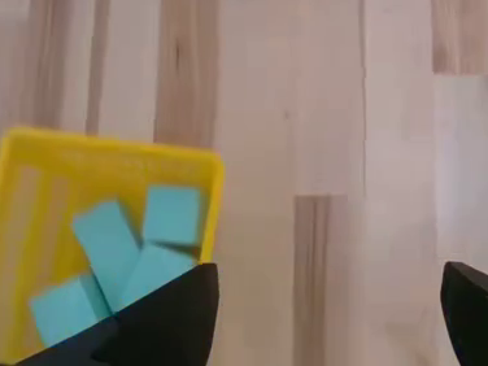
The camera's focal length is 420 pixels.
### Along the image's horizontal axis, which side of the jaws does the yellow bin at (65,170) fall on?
left

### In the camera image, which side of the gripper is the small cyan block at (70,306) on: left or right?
left

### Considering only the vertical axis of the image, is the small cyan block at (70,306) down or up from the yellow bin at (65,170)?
down

